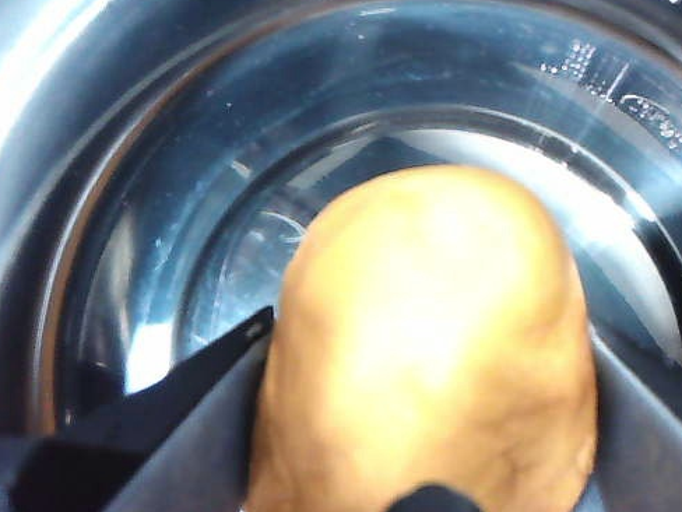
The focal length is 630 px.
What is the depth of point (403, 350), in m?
0.084
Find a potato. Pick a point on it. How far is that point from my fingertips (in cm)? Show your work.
Where the fingertips would meet: pixel (422, 322), depth ≈ 13.4 cm
Potato: pixel (426, 342), depth ≈ 8.5 cm
Ahead = object depth - fingertip depth = 8.5 - 13.4 = -4.9 cm
Right of the fingertips ≈ 0.1 cm
Down from the fingertips ≈ -0.7 cm
Straight-line distance = √(ahead² + right² + down²) = √((-4.9)² + 0.1² + (-0.7)²) = 5.0 cm
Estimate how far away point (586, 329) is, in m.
0.107
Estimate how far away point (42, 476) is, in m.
0.061
